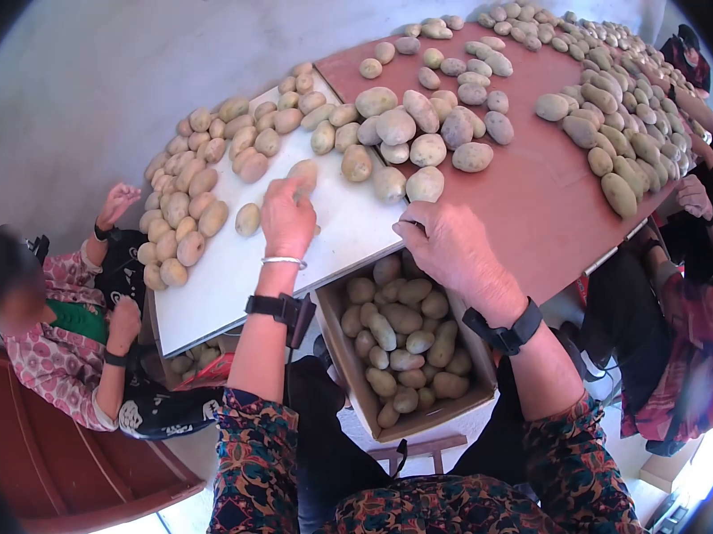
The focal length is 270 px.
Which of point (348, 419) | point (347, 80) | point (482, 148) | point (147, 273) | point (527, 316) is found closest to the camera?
point (527, 316)

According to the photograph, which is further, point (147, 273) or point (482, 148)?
point (147, 273)

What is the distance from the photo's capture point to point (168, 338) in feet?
1.570

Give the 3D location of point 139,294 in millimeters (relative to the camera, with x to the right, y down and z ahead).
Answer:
(-710, 88, 683)

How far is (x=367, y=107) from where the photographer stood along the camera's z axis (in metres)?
0.431

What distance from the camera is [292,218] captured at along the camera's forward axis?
0.331 meters

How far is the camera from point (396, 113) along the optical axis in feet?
1.254

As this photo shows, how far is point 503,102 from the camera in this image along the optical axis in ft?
1.325

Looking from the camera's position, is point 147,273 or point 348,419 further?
point 348,419

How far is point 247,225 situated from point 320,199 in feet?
0.468

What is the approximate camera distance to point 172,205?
1.669ft

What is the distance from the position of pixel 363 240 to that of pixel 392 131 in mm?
178

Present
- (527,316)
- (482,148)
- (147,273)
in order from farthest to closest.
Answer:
(147,273) > (482,148) > (527,316)

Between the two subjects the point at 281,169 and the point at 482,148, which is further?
the point at 281,169

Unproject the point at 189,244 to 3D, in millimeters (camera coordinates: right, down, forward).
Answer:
(-325, -46, 461)

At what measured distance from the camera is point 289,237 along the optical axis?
1.070 ft

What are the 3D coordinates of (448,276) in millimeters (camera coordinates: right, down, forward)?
(86, 8, 245)

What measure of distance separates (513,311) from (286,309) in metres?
0.246

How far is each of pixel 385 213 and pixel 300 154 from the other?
23.1 cm

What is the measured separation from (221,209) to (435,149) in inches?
16.53

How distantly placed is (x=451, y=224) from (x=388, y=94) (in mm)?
351

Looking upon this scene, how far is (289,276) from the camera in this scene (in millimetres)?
323

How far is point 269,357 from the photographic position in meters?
0.290
